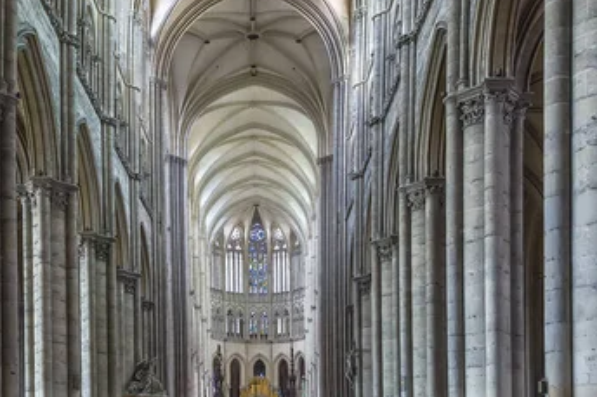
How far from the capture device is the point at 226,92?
235 ft

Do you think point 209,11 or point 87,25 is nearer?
point 87,25

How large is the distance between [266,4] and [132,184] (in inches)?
698

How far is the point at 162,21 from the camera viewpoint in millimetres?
58743

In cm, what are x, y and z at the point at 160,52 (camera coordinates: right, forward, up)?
(-691, 5920, 730)

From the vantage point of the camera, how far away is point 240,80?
71.2 meters

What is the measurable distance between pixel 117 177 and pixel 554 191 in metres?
27.7

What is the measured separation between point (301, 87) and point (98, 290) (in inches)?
1291

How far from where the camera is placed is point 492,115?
24.9 m

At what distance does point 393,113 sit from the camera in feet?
130

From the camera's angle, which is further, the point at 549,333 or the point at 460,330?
the point at 460,330

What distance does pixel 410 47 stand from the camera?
34146 millimetres

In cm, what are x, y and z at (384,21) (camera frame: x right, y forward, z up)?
(312, 4301, 642)

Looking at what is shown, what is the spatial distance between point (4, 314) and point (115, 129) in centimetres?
1835

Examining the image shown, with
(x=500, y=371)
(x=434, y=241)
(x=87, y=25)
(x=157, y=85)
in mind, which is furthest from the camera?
(x=157, y=85)

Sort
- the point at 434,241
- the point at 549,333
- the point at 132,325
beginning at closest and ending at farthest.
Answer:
the point at 549,333, the point at 434,241, the point at 132,325

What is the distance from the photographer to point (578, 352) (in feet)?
55.3

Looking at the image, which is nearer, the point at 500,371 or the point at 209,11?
the point at 500,371

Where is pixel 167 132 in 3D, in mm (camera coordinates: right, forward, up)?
(-7264, 65679, 3655)

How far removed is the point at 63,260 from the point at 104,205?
7869 millimetres

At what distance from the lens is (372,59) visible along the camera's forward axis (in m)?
46.8

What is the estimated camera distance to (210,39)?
2608 inches

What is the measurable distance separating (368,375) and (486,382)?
2579cm
